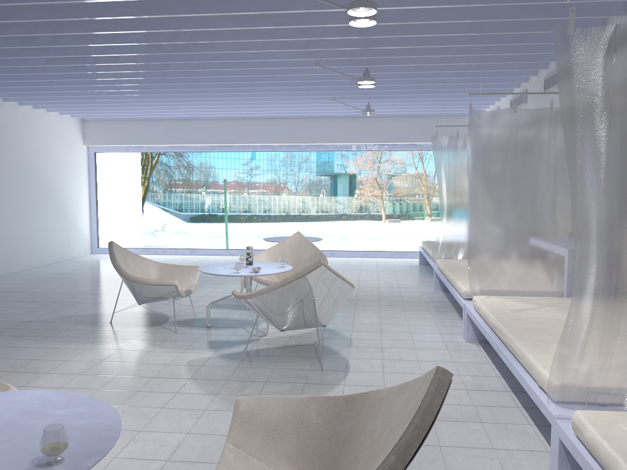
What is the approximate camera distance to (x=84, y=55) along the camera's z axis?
501cm

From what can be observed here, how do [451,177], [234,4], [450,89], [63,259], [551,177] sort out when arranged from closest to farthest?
[234,4] < [551,177] < [451,177] < [450,89] < [63,259]

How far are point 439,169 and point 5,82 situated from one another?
5.36m

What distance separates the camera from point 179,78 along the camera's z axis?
6354mm

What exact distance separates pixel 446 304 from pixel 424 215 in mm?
5464

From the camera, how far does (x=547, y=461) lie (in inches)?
96.9

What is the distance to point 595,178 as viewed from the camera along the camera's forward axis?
6.90 ft

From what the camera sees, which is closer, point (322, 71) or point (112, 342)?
point (112, 342)

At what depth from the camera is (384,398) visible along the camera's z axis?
1.73 meters

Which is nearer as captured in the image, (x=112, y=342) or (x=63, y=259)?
(x=112, y=342)

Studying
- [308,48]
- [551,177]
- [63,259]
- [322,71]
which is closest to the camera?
[551,177]

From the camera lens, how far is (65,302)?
5899 millimetres

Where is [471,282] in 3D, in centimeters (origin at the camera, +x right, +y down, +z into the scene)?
(126, 38, 435)

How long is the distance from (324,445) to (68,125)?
9.03 metres

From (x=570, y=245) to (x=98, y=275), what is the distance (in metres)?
6.15

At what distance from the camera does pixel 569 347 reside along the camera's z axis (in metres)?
2.22

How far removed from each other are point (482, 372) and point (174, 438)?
81.5 inches

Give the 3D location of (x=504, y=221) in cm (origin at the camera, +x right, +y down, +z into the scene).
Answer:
(152, -11, 432)

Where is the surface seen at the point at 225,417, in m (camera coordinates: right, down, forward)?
(-0.48, 0.99, 2.94)

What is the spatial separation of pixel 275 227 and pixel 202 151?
2.43 m

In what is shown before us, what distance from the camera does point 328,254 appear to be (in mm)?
9693

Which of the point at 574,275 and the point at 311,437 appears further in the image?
the point at 574,275

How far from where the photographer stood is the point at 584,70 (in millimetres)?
2094
